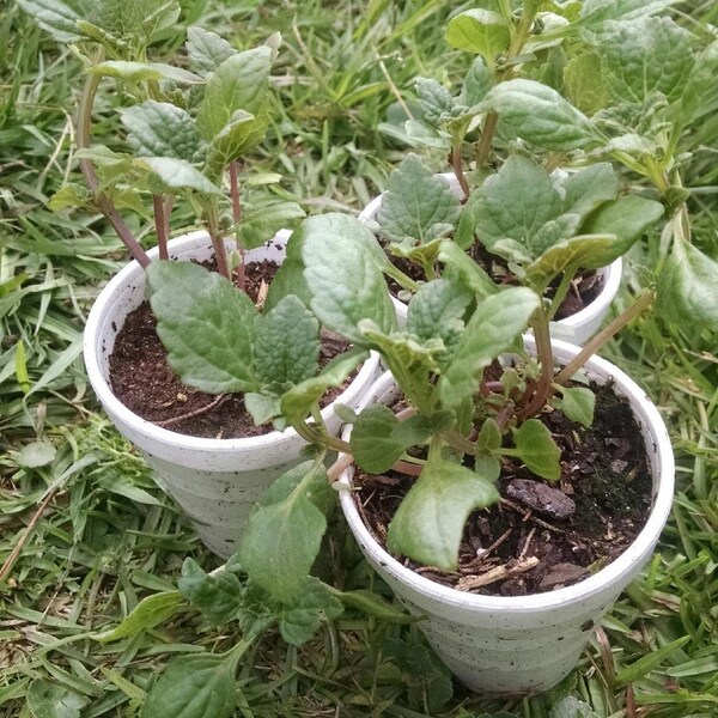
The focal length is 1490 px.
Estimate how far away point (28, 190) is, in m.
0.590
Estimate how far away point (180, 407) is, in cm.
45.3
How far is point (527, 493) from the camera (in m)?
0.425
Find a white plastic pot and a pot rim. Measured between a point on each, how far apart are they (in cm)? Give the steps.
White plastic pot: at (535, 619), depth ~ 39.4 cm
Pot rim: at (559, 594), depth ~ 39.1 cm
Gap across the image ~ 0.9 cm
Depth gap = 39.4 - 39.1 = 0.3 cm
Total distance = sqrt(gap across the image**2 + depth gap**2) = sqrt(0.9**2 + 0.3**2) = 0.9 cm
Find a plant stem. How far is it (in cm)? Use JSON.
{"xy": [93, 177], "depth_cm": 44.8}
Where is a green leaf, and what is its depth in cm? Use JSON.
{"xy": [286, 531], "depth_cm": 38.7}
